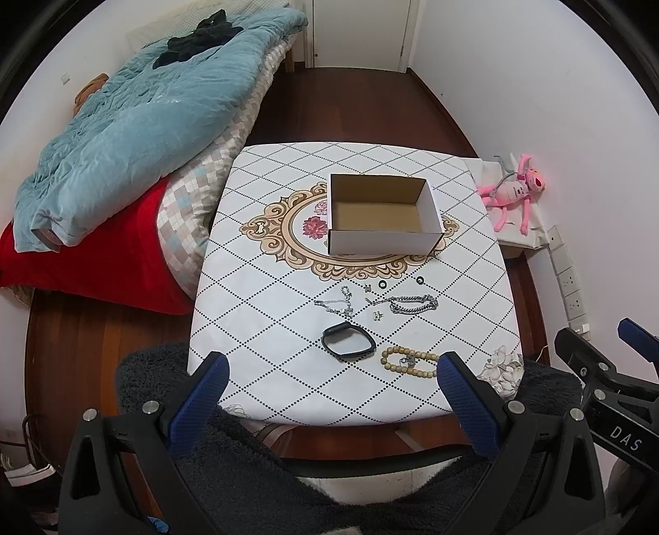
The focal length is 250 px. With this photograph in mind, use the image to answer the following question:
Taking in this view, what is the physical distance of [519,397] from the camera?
318 mm

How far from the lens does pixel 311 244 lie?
41.5 centimetres

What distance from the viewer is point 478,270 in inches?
15.92

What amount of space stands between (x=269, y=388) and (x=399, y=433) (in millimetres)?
503

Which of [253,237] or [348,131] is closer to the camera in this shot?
[253,237]

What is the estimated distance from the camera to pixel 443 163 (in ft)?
1.693

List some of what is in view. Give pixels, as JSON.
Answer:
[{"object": "teal duvet", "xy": [136, 107]}, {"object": "wooden bead bracelet", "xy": [407, 361]}, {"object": "thin silver chain", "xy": [336, 302]}, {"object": "red blanket", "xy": [90, 255]}, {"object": "black band", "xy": [348, 340]}, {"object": "thick silver chain bracelet", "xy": [412, 305]}]

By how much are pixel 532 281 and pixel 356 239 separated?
2.924 ft

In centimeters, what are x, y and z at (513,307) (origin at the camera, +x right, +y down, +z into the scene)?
(33.3, 5.1, 37.4)

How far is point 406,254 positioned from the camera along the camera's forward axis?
0.408m

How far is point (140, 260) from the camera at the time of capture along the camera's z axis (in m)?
0.419

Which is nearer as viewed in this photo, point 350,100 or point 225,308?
point 225,308

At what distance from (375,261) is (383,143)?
1073 mm

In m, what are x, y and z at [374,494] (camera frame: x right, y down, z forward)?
(0.064, 0.319, 0.271)

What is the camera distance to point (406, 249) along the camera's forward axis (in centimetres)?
39.3

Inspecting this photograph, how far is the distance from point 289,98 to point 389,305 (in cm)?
166.7

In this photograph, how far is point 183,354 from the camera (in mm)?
338

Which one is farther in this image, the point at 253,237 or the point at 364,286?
the point at 253,237
